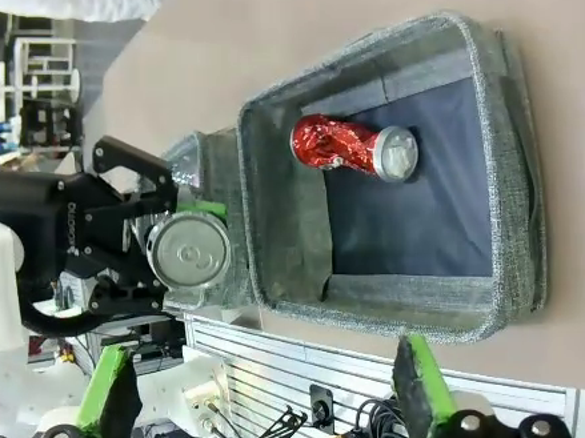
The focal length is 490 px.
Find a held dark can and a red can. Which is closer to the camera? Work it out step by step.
Held dark can: at (188, 256), depth ≈ 33.7 cm
Red can: at (352, 147), depth ≈ 41.7 cm
Compare the depths: 33.7 < 41.7
Closer to the camera: held dark can
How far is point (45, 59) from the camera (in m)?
5.10
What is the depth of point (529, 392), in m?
0.46
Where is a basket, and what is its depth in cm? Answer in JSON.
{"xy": [508, 161], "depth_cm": 28.3}
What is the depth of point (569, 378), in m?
0.30
